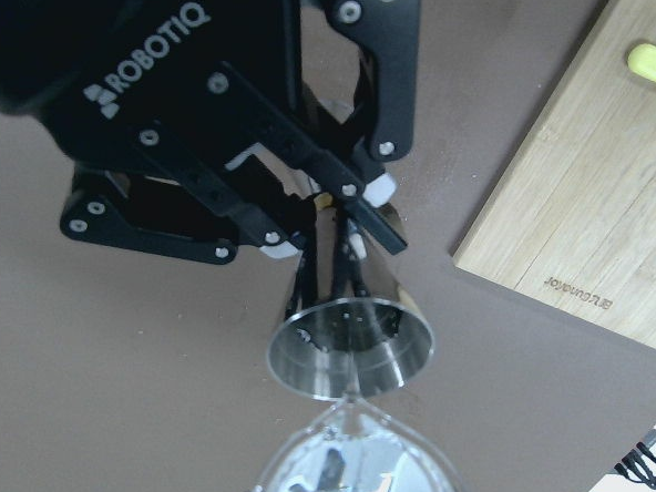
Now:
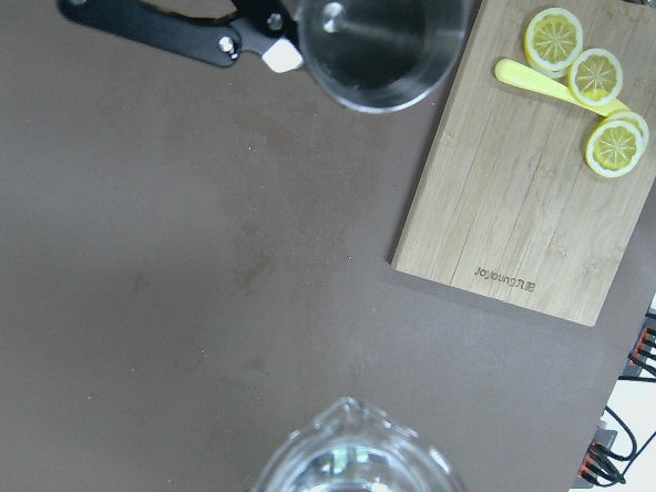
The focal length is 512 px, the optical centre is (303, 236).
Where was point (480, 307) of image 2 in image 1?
[543, 312]
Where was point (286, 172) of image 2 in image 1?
hidden
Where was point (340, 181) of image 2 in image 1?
[411, 163]
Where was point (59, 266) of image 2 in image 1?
hidden
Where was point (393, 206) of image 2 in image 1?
[467, 198]
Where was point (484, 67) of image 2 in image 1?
[616, 50]
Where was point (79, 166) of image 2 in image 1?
hidden
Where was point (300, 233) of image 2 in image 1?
hidden
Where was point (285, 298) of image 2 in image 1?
hidden
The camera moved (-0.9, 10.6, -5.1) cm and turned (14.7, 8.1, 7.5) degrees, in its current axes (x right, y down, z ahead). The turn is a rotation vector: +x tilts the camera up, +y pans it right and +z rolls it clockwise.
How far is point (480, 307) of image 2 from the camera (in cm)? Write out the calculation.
Match in image 1: (543, 312)
Lens distortion: small
With the camera's turn undone = (543, 312) rotated by (-14.7, -8.1, -7.5) degrees = (488, 417)
Shift in y = 417 - 307 = 110 px
Pixels from centre = 417 - 236 = 181 px
Depth = (focal length * move down - pixels from centre * move ahead) / shift = (512 * 10.6 - 181 * (-5.1)) / 110 = (5427.2 - (-923.1)) / 110 = 6350.3 / 110 = 57.7 cm
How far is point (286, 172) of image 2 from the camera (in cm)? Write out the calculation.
Match in image 1: hidden, so can't triangulate
Estimated depth ~ 52.9 cm
